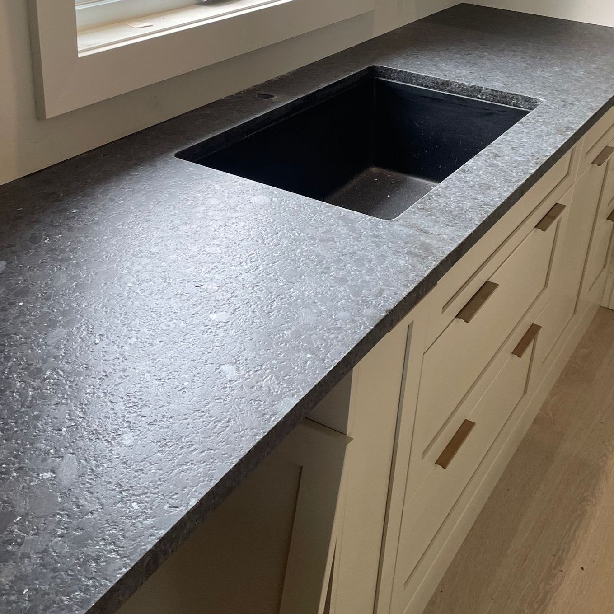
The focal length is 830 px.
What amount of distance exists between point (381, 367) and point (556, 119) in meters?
0.79

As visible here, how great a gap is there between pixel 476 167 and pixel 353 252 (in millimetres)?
387

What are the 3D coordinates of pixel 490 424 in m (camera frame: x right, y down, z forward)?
(0.39, 0.25, 1.80)

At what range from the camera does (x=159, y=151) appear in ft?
4.62

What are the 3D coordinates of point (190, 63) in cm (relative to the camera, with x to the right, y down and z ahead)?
(-21, -44, 149)

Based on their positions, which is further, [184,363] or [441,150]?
[441,150]

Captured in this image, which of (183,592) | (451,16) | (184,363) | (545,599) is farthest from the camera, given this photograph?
(451,16)

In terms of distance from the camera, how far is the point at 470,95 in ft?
5.92

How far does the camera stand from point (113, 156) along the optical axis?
4.53 feet

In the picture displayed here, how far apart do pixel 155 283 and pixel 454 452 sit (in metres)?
0.73

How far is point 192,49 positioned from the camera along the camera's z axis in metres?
1.48

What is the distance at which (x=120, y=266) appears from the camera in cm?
107

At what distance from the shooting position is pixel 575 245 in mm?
2086

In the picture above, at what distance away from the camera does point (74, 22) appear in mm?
1240

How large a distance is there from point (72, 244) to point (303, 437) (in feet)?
1.33

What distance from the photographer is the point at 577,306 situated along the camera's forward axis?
2.37m

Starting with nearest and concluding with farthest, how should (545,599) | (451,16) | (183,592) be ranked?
(183,592), (545,599), (451,16)

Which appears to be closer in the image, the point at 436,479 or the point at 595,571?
the point at 436,479

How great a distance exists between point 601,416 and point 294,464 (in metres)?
1.45

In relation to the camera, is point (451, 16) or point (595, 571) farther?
point (451, 16)

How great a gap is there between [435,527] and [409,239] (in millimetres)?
694

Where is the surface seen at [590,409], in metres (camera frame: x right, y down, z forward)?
(0.78, 0.28, 2.28)

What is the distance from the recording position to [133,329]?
949 millimetres
